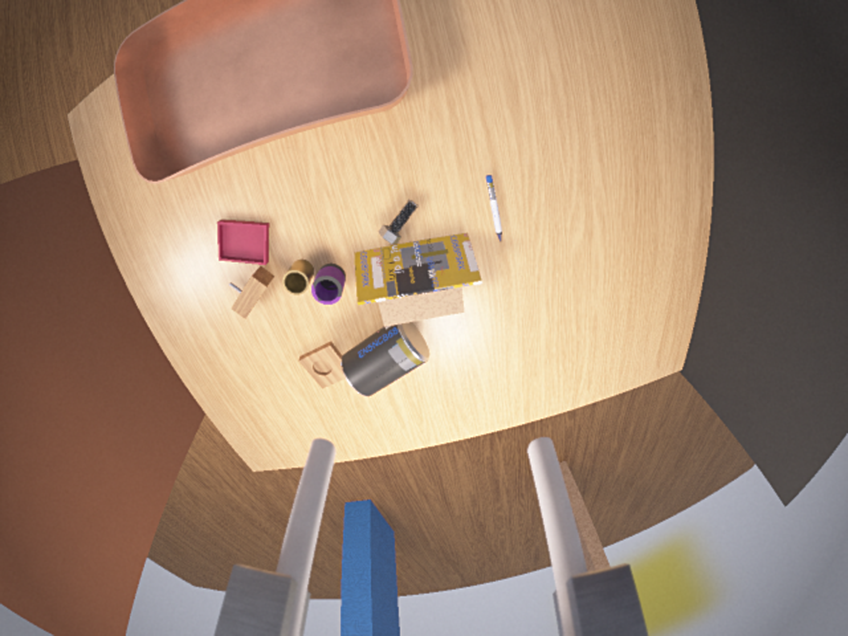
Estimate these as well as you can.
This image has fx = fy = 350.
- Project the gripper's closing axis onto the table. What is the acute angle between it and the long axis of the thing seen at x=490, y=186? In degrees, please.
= 77
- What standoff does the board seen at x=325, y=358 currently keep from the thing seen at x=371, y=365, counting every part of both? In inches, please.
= 0.5
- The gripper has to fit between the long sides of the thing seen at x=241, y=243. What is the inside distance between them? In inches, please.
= 1.9
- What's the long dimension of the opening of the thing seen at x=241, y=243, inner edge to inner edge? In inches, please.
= 2.6
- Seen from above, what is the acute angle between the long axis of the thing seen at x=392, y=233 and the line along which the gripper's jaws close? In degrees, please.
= 52
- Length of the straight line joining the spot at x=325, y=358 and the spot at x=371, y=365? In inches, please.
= 3.9
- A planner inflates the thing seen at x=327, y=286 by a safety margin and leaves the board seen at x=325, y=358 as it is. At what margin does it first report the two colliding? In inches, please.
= 3.4
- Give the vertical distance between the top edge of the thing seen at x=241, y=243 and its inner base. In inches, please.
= 0.4
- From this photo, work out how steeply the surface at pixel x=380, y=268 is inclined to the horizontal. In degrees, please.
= 57
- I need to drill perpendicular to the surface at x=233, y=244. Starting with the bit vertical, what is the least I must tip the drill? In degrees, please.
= 0
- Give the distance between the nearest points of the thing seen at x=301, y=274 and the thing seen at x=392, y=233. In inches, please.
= 4.0
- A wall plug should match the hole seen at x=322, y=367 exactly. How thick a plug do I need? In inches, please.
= 1.2
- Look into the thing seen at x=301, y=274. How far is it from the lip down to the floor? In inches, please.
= 1.5
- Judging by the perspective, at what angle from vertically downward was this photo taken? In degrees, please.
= 31
